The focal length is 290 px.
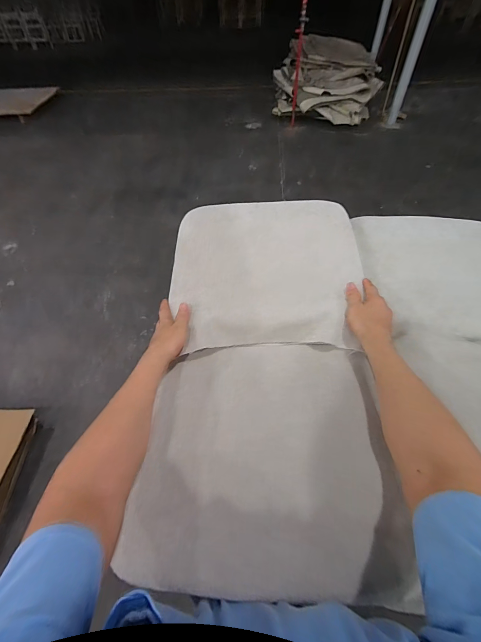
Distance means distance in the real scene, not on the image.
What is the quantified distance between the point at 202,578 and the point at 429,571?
268 millimetres

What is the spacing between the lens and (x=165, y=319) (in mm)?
608

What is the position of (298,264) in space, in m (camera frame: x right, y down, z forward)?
(0.125, -0.123, 0.629)

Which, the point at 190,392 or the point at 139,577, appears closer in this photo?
the point at 139,577

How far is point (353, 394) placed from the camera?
1.712 ft

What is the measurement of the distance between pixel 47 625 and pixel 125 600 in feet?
0.188

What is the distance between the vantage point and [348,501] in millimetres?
410

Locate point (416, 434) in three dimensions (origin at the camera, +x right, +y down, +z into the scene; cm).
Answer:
(23.7, 15.2, 39.1)

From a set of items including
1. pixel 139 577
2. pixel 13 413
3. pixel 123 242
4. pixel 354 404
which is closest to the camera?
pixel 139 577

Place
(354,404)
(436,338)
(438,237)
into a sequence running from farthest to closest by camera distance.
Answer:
(438,237), (436,338), (354,404)

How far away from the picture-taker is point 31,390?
1.742 metres

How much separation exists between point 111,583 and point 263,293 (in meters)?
0.520

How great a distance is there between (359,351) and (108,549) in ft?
1.604

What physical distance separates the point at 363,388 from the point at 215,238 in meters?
0.464

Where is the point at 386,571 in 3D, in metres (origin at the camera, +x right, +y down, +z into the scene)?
(0.181, 0.311, 0.362)

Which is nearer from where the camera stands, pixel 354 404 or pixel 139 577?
pixel 139 577

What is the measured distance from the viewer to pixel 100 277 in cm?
231.0

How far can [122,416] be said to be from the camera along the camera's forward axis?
41.8 cm

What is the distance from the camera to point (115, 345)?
1886 millimetres

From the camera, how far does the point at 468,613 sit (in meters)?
0.221

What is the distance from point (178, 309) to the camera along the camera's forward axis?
1.962 feet

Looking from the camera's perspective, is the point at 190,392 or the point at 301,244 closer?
the point at 190,392

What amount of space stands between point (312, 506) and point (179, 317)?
389mm
